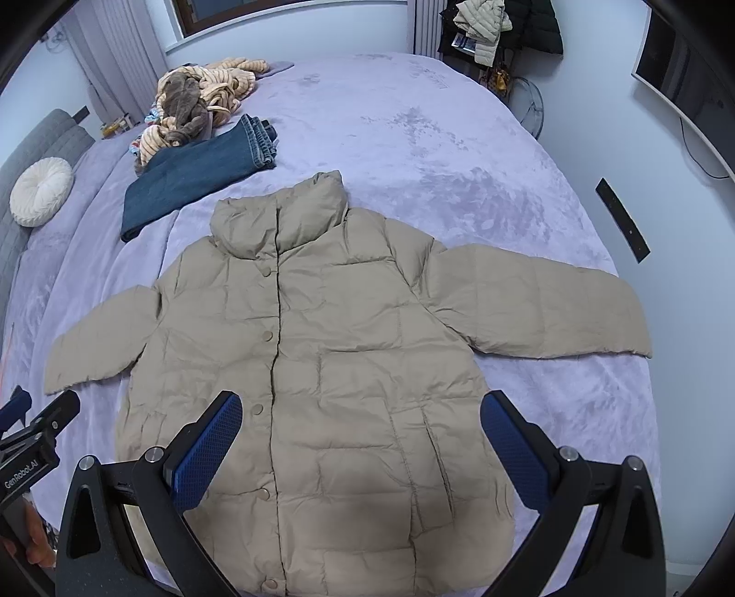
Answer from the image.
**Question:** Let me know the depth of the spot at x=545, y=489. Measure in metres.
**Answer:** 0.055 m.

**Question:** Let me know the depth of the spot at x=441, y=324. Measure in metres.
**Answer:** 0.328 m.

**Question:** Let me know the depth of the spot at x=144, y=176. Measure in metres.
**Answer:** 0.527 m.

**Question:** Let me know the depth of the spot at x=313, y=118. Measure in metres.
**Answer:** 0.628 m.

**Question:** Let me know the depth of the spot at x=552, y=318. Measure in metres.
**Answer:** 0.329 m.

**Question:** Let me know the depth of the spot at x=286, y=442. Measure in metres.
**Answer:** 0.278 m.

